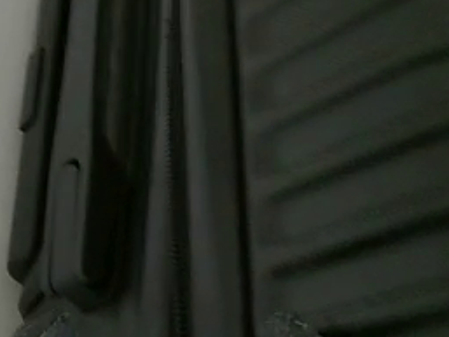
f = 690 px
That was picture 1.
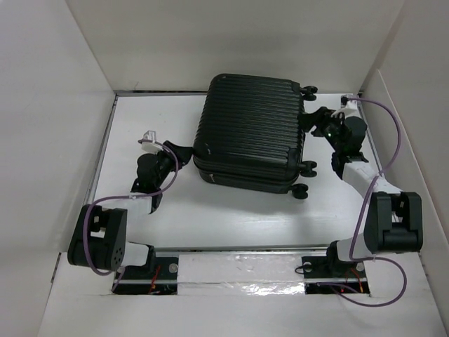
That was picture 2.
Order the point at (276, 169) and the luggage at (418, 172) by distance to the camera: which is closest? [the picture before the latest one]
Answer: the luggage at (418, 172)
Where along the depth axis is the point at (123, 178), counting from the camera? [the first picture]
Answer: 21 centimetres
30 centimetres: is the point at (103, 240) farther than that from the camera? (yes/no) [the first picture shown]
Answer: no
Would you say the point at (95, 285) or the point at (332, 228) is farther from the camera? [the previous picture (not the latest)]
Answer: the point at (95, 285)
